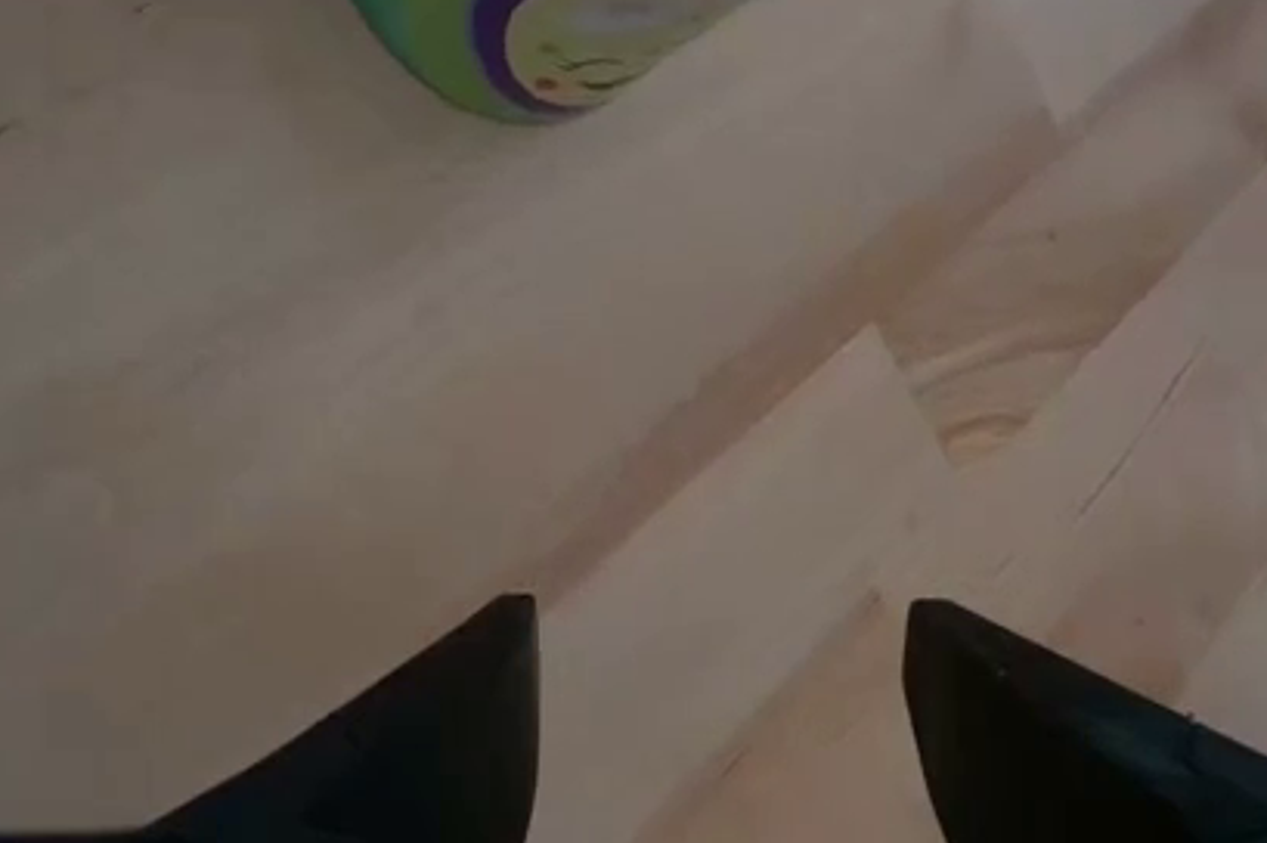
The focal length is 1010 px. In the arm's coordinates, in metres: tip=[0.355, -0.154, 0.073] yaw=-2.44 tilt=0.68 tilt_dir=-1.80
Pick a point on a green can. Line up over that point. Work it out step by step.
Green can: at (531, 1)
Where the gripper would land: (467, 598)
Error right in the picture: about -0.009 m, ignoring height (the point only appears right of the landing spot because of the viewpoint)
Error up in the picture: about 0.084 m
Picture right, in the arm's axes = (cos(yaw), sin(yaw)) = (cos(-2.44), sin(-2.44)) = (-0.764, -0.645)
Picture up, in the arm's axes = (-sin(yaw), cos(yaw)) = (0.645, -0.764)
Move = error right * picture right + error up * picture up = -0.009 * (-0.764, -0.645) + 0.084 * (0.645, -0.764) = (0.061, -0.058) m
Target = tip + move = (0.355, -0.154) + (0.061, -0.058) = (0.416, -0.212) m
Length of the move = sqrt(0.061^2 + (-0.058)^2) = 0.084 m
Lined up to begin with (within 0.02 m)? 0.084 >= 0.02, so no
